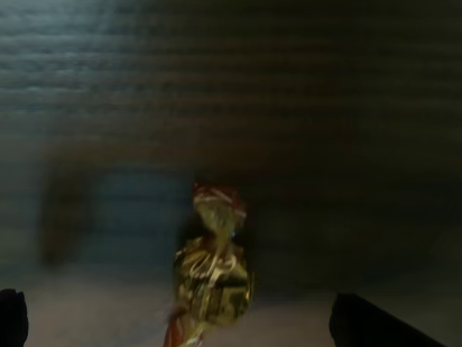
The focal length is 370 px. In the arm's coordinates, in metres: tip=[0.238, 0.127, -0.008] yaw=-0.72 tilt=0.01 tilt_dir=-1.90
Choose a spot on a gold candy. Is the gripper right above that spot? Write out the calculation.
Gold candy: at (212, 273)
Going straight down, the gripper lands at: (184, 293)
Gap right in the picture ≈ 0.006 m
Gap up in the picture ≈ 0.011 m
Picture right, in the arm's axes = (cos(yaw), sin(yaw)) = (cos(-0.72), sin(-0.72)) = (0.752, -0.659)
Picture up, in the arm's axes = (-sin(yaw), cos(yaw)) = (0.659, 0.752)
Move = gap right · picture right + gap up · picture up = 0.006 · (0.752, -0.659) + 0.011 · (0.659, 0.752) = (0.012, 0.004) m
Goal = tip + move = (0.238, 0.127) + (0.012, 0.004) = (0.250, 0.131) m
Distance to move = √(0.012² + 0.004²) = 0.013 m
Lined up (within 0.02 m)? 0.013 < 0.02, so yes
